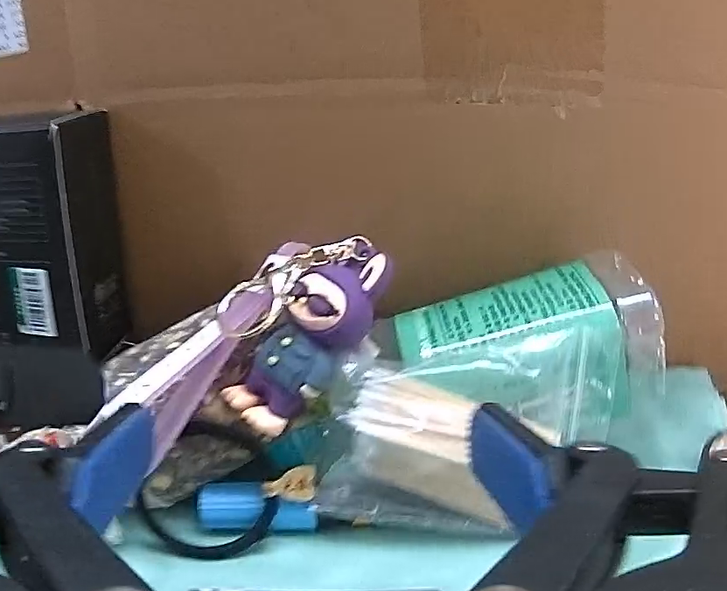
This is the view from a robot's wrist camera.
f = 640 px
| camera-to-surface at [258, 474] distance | 21.9 centimetres |
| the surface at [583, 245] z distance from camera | 26.5 centimetres |
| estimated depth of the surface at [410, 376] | 21.4 centimetres |
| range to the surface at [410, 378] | 21.4 centimetres |
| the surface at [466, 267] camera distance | 27.0 centimetres |
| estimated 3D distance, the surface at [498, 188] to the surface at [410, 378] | 9.0 centimetres |
